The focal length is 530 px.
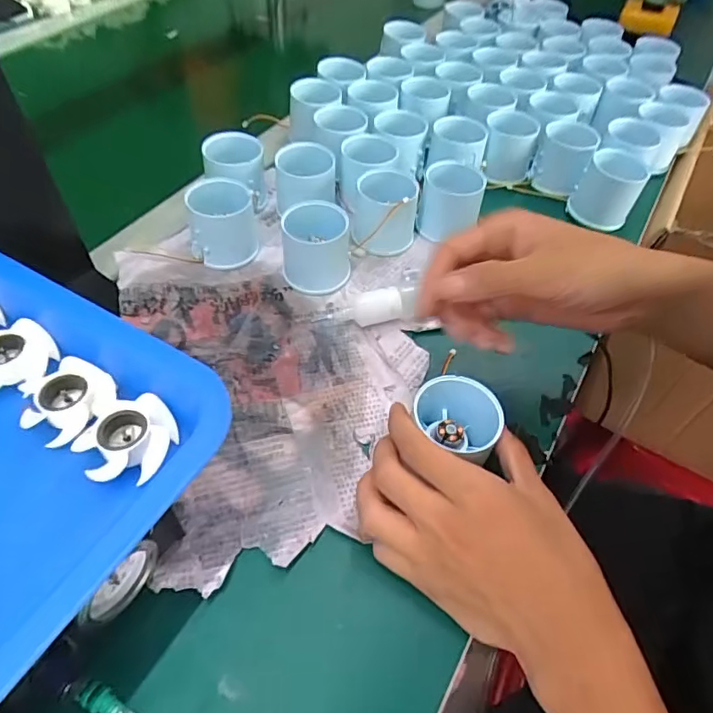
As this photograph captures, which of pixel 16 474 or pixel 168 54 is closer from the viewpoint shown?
pixel 16 474

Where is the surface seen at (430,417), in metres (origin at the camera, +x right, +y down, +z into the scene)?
(0.048, 0.040, 0.345)

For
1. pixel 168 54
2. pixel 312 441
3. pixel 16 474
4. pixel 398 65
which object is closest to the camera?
pixel 16 474

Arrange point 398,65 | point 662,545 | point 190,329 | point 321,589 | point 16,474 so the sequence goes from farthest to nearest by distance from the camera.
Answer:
point 398,65, point 662,545, point 190,329, point 321,589, point 16,474

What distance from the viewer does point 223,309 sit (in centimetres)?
40.4

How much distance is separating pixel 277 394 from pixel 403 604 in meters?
0.15

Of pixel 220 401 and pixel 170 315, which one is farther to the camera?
pixel 170 315

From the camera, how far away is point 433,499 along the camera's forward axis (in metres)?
0.27

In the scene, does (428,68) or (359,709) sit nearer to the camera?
(359,709)

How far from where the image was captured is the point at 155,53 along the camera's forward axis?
105.9cm

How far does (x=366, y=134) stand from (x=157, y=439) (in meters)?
0.35

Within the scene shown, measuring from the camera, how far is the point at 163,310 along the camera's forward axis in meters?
0.39

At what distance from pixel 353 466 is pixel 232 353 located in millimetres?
118

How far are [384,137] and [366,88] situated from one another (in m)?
0.10

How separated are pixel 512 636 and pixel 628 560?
9.07 inches

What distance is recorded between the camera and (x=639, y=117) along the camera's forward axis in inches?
21.05

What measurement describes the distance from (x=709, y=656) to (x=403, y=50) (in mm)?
626

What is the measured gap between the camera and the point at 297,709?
0.26 m

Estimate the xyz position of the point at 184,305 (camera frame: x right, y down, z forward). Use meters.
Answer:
(-0.129, -0.038, 0.397)

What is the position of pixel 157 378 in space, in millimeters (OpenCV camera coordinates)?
(-100, 11, 267)

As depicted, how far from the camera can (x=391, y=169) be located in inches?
17.82

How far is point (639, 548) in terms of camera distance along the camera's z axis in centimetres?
44.9

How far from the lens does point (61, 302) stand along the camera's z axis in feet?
0.94
